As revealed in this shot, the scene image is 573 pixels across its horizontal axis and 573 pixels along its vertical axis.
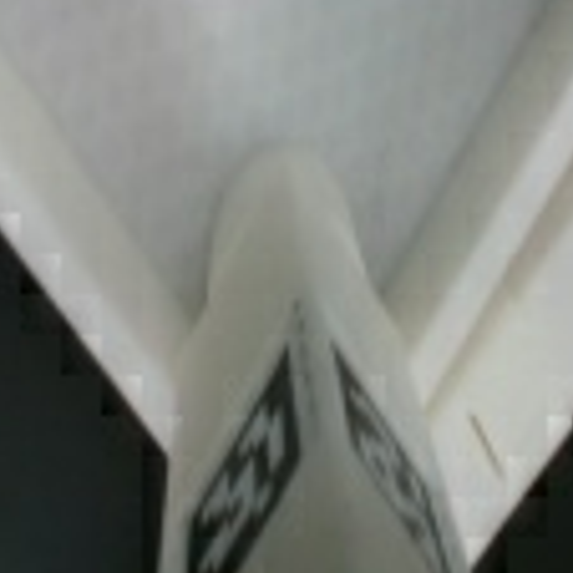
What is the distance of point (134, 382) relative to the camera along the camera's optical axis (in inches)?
6.33

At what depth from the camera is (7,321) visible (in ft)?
0.608

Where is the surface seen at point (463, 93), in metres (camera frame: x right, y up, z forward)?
(0.040, 0.024, 0.176)

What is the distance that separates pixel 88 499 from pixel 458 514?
0.286 feet

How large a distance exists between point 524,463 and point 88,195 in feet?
0.319

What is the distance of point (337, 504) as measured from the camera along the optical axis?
87mm

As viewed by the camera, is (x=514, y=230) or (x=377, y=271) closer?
(x=514, y=230)

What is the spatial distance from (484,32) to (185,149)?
0.067 meters

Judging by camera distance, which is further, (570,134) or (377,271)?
(377,271)

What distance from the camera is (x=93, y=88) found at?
0.172 meters

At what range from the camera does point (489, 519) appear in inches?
6.59

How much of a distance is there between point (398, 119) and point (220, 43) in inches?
1.57

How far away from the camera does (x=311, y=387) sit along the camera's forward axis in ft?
0.300

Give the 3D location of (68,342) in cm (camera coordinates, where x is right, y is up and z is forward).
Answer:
(-4.9, -0.7, 18.7)

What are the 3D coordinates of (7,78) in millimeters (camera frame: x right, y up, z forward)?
(-56, 24, 167)

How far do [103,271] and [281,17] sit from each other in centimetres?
4.7

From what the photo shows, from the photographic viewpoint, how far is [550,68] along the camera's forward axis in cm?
16.4

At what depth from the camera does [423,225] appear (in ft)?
0.595

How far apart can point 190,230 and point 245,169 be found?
0.015m

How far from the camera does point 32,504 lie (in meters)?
0.195
